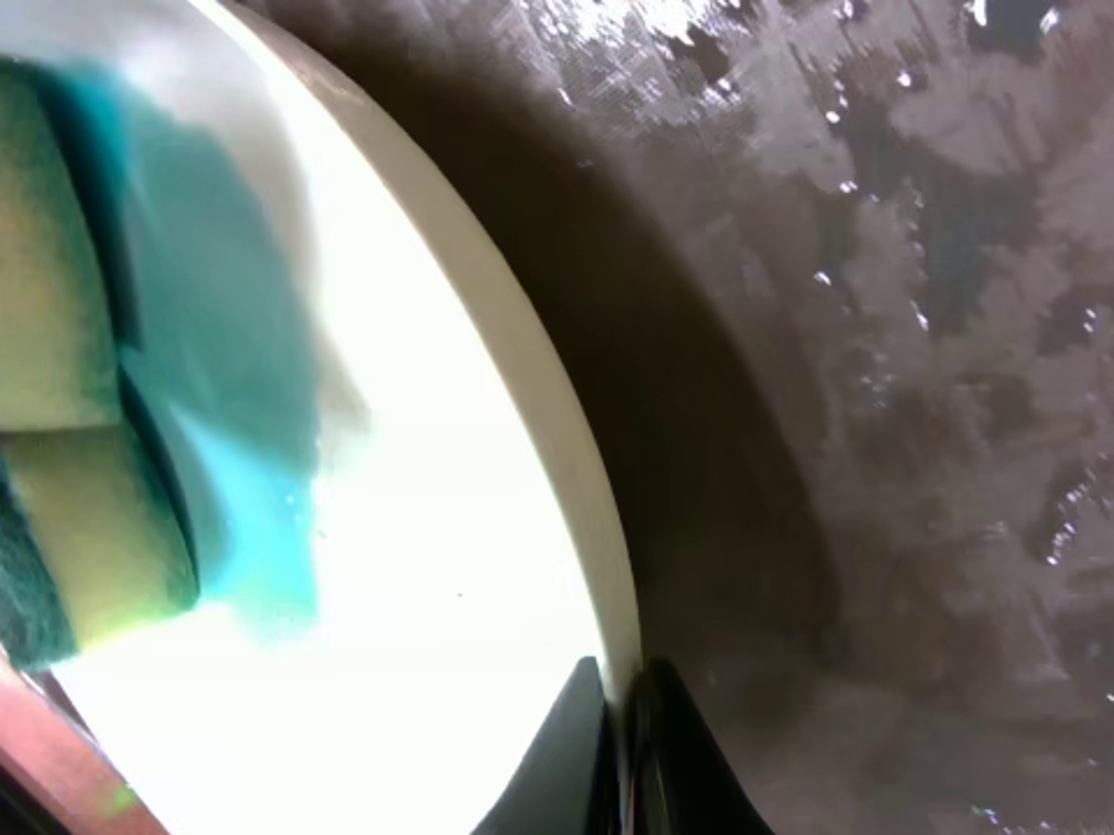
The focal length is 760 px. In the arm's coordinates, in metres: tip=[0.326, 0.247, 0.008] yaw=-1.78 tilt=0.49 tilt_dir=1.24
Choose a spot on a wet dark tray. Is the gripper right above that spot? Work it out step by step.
Wet dark tray: pixel (1050, 349)
Spot straight below the gripper: (675, 622)
Error right in the image ≈ 0.039 m
Error up in the image ≈ 0.046 m
Image right, in the arm's axes = (cos(yaw), sin(yaw)) = (cos(-1.78), sin(-1.78)) = (-0.208, -0.978)
Image up, in the arm's axes = (-sin(yaw), cos(yaw)) = (0.978, -0.208)
Move = error right * image right + error up * image up = 0.039 * (-0.208, -0.978) + 0.046 * (0.978, -0.208) = (0.037, -0.048) m
New position = tip + move = (0.326, 0.247) + (0.037, -0.048) = (0.363, 0.199) m
Distance to move = sqrt(0.037^2 + (-0.048)^2) = 0.061 m
Lined up (within 0.02 m)? 0.061 >= 0.02, so no
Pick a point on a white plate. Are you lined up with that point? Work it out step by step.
White plate: pixel (423, 604)
Spot straight below the gripper: (675, 622)
Error right in the image ≈ -0.043 m
Error up in the image ≈ -0.009 m (measured parallel to the ground, though from here the point appears above the landing spot)
Image right, in the arm's axes = (cos(yaw), sin(yaw)) = (cos(-1.78), sin(-1.78)) = (-0.208, -0.978)
Image up, in the arm's axes = (-sin(yaw), cos(yaw)) = (0.978, -0.208)
Move = error right * image right + error up * image up = -0.043 * (-0.208, -0.978) + (-0.009) * (0.978, -0.208) = (0.000, 0.044) m
New position = tip + move = (0.326, 0.247) + (0.000, 0.044) = (0.326, 0.291) m
Distance to move = sqrt(0.000^2 + 0.044^2) = 0.044 m
Lined up (within 0.02 m)? 0.044 >= 0.02, so no
